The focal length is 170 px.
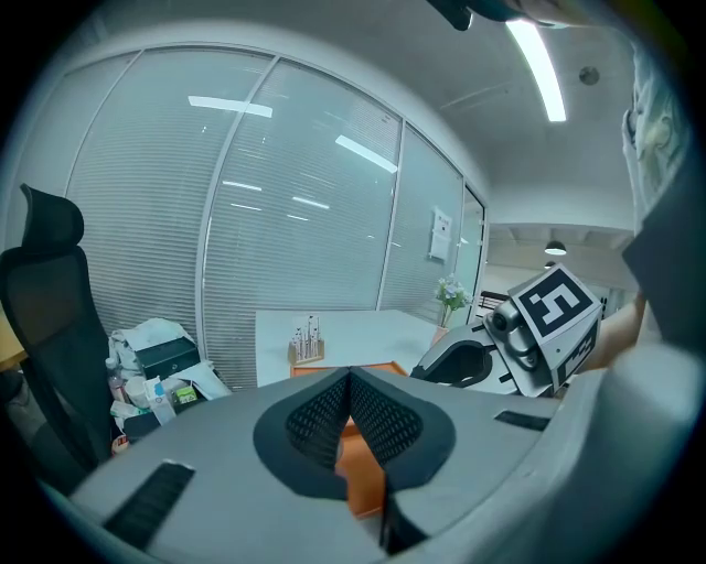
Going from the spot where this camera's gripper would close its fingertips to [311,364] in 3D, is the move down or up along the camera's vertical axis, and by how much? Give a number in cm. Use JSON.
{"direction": "down", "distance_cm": 19.0}

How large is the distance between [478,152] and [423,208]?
220.6cm

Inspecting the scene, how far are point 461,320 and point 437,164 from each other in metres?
2.22

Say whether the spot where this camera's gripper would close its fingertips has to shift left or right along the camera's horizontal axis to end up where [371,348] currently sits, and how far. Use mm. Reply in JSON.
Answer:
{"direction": "right", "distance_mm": 60}

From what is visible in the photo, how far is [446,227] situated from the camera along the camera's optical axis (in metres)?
1.57

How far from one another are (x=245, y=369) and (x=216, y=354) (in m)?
0.19

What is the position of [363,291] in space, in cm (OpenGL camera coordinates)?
(6.9, -6.5, -114.4)

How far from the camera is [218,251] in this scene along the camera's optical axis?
2.251 feet

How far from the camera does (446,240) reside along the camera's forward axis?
1597mm

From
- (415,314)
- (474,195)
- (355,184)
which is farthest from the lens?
(474,195)

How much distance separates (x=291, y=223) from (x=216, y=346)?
0.80 metres

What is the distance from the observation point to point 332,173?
904 millimetres

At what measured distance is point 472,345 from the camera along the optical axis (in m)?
0.15

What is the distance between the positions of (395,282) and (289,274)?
2.600ft

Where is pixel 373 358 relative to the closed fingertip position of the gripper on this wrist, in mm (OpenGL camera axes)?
(60, -208, -425)

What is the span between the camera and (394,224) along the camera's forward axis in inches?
47.08

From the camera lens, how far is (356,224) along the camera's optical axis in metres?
1.04

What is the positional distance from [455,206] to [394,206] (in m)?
1.04

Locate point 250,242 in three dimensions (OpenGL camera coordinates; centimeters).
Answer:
(-52.2, 20.0, -76.0)

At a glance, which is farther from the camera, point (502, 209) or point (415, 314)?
point (502, 209)

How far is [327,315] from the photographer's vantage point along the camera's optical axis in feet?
2.99

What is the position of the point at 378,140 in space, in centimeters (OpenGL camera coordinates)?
(19.2, 107.0, -102.3)

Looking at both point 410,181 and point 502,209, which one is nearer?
point 410,181

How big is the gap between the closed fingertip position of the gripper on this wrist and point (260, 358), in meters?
0.45

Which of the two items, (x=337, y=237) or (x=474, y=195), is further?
(x=474, y=195)

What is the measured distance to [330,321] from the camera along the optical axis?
83.5cm

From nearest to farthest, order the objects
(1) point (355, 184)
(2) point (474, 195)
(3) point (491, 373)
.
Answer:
(3) point (491, 373)
(1) point (355, 184)
(2) point (474, 195)
